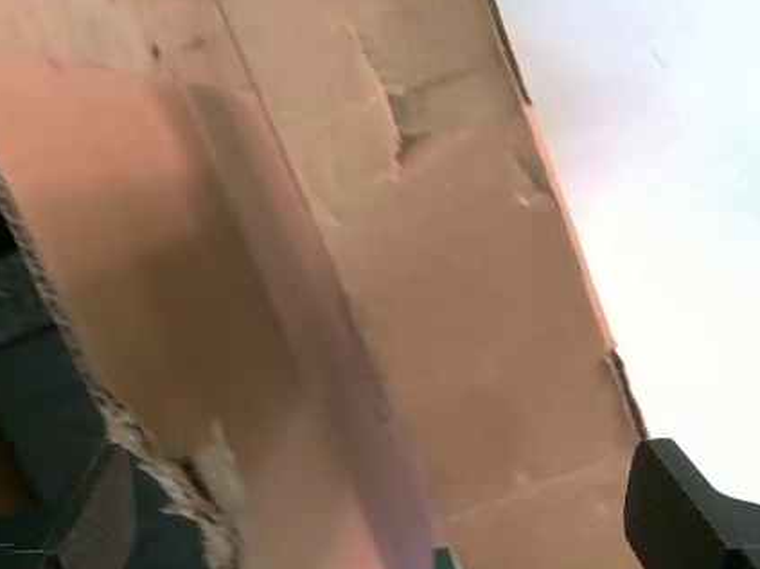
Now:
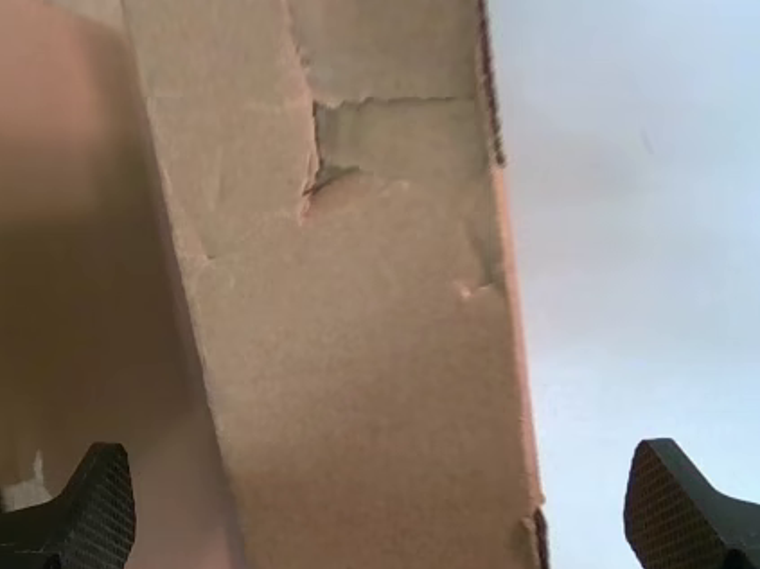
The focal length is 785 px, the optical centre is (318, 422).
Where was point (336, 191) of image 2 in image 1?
[416, 151]
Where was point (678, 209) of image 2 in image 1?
[702, 109]
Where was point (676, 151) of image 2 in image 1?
[689, 58]
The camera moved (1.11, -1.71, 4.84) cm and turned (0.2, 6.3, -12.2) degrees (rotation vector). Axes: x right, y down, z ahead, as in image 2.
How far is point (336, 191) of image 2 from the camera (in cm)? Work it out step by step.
In image 1: (416, 151)
Lens distortion: small
With the camera's turn undone = (416, 151) rotated by (-0.2, -6.3, 12.2) degrees = (384, 175)
Shift in x = 384 - 336 = 48 px
Pixels from centre = 384 - 318 = 66 px
Depth = (focal length * move right - pixels from centre * move ahead) / shift = (785 * 1.11 - 66 * 4.84) / 48 = (871.35 - 319.44) / 48 = 551.91 / 48 = 11.5 cm
